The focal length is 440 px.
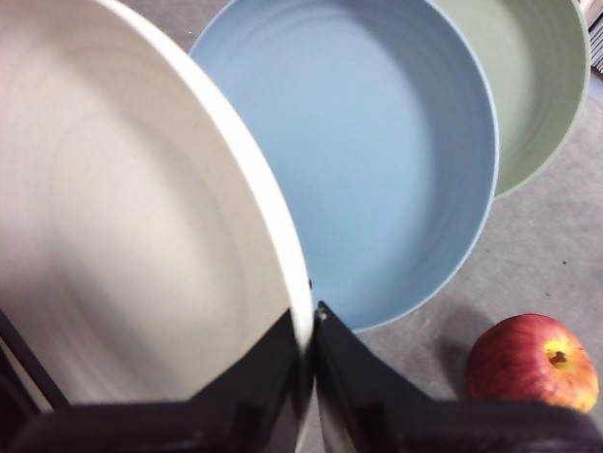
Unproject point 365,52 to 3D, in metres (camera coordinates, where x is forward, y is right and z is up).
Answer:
(0.242, 0.035, 0.095)

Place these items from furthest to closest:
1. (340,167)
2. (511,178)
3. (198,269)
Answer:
(511,178) > (340,167) > (198,269)

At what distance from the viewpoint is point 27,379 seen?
210 millimetres

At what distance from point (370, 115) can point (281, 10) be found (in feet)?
0.261

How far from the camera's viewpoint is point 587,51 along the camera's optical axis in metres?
0.285

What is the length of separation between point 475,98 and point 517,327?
15.5 cm

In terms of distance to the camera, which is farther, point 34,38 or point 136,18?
point 34,38

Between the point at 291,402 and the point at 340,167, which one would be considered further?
the point at 340,167

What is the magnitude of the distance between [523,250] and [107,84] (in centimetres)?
38.8

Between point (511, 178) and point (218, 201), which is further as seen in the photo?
point (511, 178)

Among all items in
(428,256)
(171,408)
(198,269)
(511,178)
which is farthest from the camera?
(511,178)

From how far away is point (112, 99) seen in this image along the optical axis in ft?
0.499

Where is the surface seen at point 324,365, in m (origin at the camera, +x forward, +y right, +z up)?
(0.099, 0.005, -0.031)

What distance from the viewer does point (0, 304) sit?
202 millimetres

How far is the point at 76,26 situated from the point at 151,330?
0.109 meters

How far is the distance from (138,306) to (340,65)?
0.168 metres

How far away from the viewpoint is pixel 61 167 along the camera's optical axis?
175 mm

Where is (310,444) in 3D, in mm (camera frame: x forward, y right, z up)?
(263, 5, -130)

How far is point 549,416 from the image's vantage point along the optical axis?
54mm

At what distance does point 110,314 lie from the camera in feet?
0.607

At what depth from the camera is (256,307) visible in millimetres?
147

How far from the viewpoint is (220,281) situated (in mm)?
155

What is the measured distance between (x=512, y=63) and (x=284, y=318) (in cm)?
30.6
